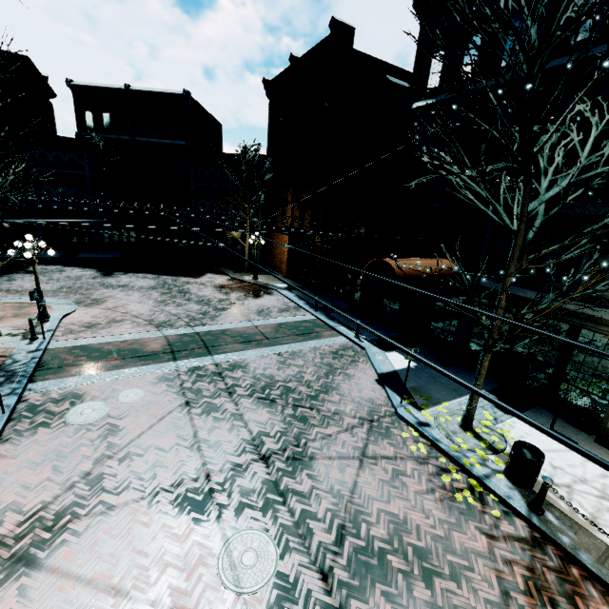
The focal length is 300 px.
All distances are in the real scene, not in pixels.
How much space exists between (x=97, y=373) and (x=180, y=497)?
609 cm

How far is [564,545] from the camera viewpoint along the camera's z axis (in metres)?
5.79

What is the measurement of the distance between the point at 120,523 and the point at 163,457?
1590mm

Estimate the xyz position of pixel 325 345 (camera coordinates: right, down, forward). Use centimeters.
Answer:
(97, 187, 1375)

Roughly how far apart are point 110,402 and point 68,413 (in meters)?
0.97

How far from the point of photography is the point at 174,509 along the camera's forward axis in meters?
5.98

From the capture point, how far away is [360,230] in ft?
56.2

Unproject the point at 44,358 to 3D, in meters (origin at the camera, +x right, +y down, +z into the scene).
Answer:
(-9.21, 1.90, 10.77)

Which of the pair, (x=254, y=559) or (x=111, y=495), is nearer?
(x=254, y=559)

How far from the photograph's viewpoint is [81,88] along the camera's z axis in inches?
1035

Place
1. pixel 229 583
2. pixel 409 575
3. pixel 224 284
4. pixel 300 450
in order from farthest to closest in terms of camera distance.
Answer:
pixel 224 284, pixel 300 450, pixel 409 575, pixel 229 583

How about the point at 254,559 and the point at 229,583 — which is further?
the point at 254,559

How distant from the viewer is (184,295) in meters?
19.1

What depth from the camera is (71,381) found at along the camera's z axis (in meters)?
9.64

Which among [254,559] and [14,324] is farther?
[14,324]

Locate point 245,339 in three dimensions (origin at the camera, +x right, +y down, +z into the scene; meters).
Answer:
(-2.63, 1.56, 13.69)

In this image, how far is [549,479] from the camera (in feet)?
20.3

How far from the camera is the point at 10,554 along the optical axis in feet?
16.5

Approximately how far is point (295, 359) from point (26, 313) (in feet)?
42.1

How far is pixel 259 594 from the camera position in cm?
479

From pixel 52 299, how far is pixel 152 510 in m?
15.4

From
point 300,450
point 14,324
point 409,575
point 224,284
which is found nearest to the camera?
point 409,575

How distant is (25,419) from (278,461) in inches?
265
